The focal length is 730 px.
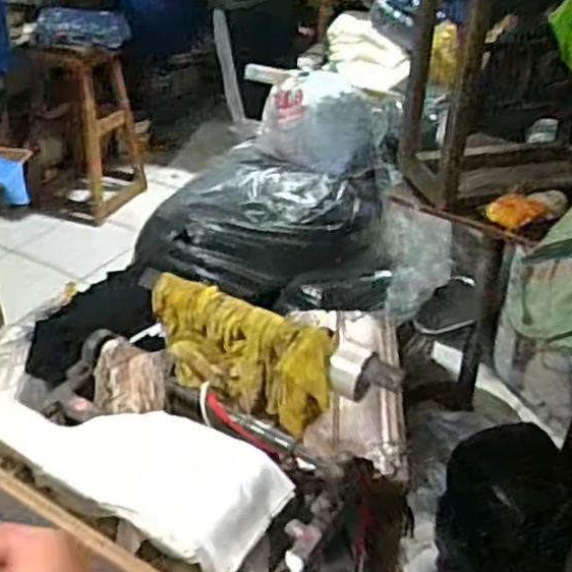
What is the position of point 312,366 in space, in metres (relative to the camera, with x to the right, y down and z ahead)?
(0.040, 0.124, 1.123)

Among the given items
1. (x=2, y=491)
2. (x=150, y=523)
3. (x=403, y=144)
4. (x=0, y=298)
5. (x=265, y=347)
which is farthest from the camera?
(x=0, y=298)

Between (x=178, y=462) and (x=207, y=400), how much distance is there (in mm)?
145

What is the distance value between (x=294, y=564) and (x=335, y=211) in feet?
3.33

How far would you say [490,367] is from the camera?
7.473 feet

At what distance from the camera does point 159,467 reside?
0.99m

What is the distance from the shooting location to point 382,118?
6.628 feet

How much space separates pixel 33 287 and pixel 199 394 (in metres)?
1.59

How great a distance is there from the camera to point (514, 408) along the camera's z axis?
226.9 cm

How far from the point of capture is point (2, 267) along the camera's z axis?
8.118ft

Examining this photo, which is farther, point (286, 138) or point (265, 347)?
point (286, 138)

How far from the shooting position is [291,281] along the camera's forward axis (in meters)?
1.79

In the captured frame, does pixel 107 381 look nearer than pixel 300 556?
No

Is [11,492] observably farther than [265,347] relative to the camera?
No

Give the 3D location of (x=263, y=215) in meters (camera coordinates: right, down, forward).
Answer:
(-0.057, -0.171, 1.760)

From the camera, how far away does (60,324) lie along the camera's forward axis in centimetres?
189.0

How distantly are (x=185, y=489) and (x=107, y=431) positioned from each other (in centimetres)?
18.2

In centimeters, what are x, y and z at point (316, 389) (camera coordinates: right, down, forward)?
(4.5, 15.8, 112.3)

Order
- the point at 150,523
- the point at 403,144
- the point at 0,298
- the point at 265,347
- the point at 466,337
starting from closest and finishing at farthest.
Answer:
the point at 150,523
the point at 265,347
the point at 403,144
the point at 466,337
the point at 0,298

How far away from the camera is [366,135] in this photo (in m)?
1.78

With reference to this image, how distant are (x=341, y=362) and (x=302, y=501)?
22.4 cm

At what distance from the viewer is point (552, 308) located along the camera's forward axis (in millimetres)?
1332

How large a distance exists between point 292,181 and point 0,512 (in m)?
1.19
